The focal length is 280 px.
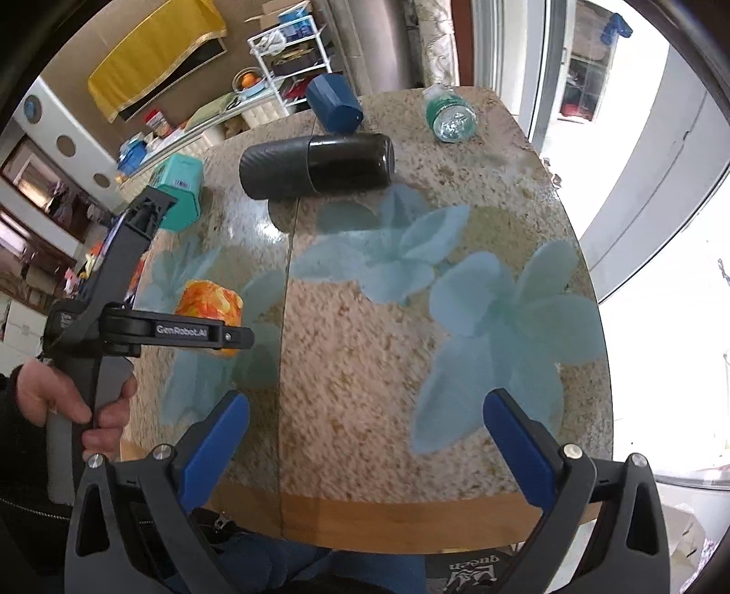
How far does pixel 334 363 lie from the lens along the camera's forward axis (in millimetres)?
227

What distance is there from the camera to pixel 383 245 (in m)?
0.255

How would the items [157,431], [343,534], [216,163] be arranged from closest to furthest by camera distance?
[343,534], [157,431], [216,163]

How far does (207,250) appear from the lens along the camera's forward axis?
31.1cm

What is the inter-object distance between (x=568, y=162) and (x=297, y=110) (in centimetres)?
139.6

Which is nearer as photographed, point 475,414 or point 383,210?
point 475,414

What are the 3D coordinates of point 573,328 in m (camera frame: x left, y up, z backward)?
(-0.173, -0.015, -0.189)

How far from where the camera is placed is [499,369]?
19.6 cm

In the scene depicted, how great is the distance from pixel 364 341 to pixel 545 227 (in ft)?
0.669

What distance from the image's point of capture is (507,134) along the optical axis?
273mm

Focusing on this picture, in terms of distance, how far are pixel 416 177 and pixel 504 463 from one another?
0.927 feet

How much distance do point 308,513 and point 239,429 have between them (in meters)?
0.152

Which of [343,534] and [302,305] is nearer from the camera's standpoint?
[343,534]

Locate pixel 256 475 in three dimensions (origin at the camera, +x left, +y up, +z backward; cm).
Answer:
(10.2, -14.9, -20.7)

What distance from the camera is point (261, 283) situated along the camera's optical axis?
271 millimetres

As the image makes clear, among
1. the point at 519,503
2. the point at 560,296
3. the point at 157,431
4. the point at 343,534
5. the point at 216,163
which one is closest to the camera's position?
the point at 519,503

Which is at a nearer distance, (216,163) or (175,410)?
(175,410)

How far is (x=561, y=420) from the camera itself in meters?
0.169

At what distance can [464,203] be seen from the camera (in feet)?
0.823

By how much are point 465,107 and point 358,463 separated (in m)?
0.362

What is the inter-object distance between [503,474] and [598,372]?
0.117m

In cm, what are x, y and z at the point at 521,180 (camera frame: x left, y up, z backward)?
(-16.5, 14.1, -24.6)

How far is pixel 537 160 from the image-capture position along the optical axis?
0.251 metres
